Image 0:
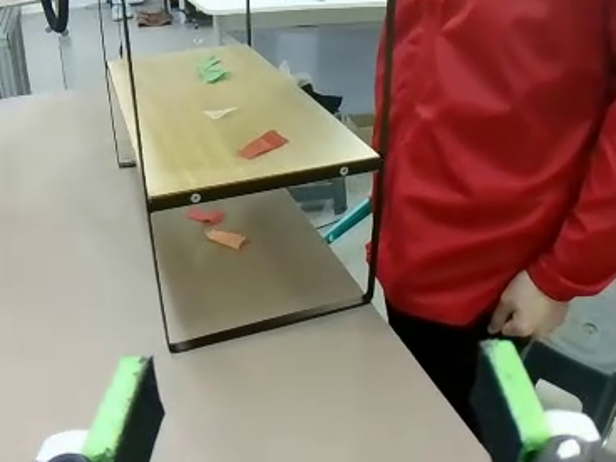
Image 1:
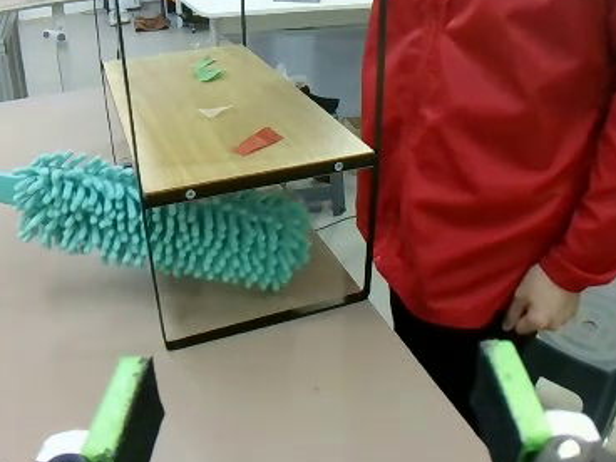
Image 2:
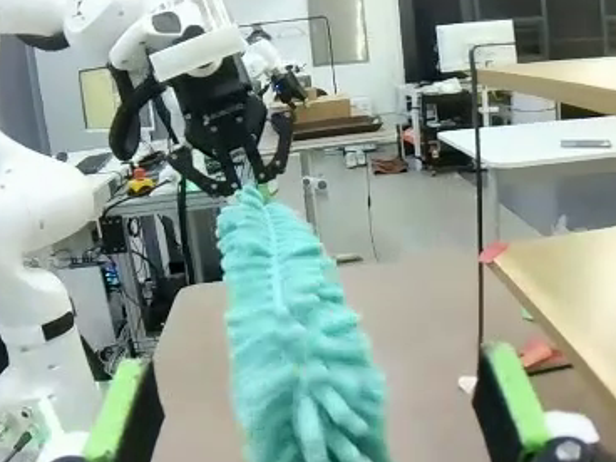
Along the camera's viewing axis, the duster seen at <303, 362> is 259 millimetres out.
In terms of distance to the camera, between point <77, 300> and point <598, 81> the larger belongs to point <77, 300>.
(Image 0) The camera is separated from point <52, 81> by 3280 millimetres.
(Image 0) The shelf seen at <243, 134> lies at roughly 554 millimetres from the camera.
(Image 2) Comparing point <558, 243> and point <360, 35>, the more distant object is point <360, 35>.
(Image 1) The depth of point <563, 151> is 535 millimetres.
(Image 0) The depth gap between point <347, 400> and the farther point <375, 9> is 1438 millimetres.
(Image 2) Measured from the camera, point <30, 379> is 784 millimetres away.
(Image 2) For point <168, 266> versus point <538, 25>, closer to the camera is point <168, 266>.
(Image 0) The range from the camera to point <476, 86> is 573 millimetres.
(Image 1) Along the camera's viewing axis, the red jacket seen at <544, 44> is 491 millimetres out.
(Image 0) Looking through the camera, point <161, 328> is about 567 millimetres away.
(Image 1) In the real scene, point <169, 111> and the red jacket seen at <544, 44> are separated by 375 millimetres, point to point.
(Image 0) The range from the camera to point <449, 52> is 586 millimetres.
